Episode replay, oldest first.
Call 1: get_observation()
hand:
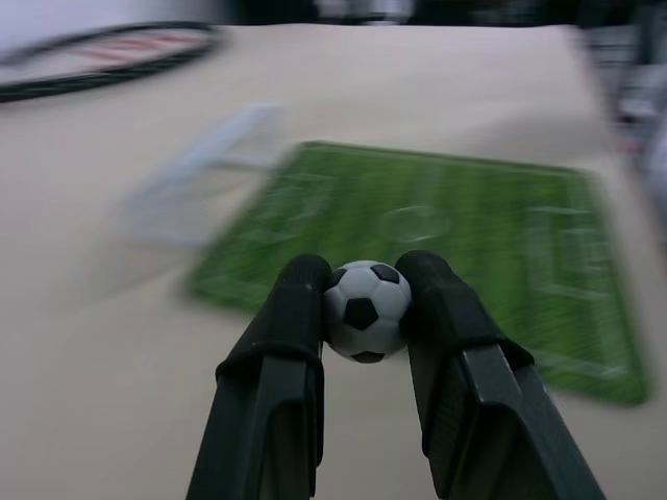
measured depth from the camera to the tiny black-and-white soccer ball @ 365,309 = 3.2 in
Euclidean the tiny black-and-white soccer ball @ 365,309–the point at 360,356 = 0.4 in
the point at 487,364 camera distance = 2.5 in
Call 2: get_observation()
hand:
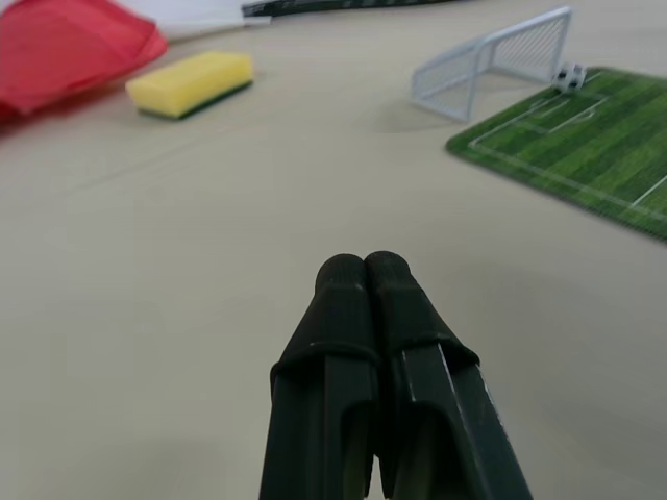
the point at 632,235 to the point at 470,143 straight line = 4.5 in
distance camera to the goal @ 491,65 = 14.5 in
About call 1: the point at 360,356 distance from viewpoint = 3.2 in
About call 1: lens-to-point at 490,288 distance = 8.1 in
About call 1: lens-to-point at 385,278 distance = 3.3 in
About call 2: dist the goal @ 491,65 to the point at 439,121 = 4.7 in
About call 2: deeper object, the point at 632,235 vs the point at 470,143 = The point at 470,143
